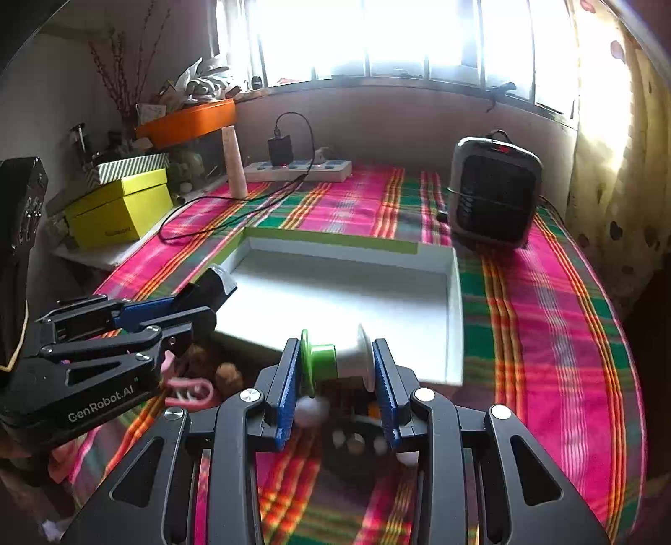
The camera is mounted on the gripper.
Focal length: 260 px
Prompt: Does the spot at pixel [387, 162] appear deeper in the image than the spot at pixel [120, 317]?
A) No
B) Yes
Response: B) Yes

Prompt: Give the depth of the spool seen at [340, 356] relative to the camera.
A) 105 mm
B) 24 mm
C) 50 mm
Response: A) 105 mm

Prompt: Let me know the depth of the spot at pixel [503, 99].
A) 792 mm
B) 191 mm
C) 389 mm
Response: C) 389 mm

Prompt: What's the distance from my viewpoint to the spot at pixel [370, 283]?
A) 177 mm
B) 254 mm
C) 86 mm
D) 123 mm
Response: B) 254 mm

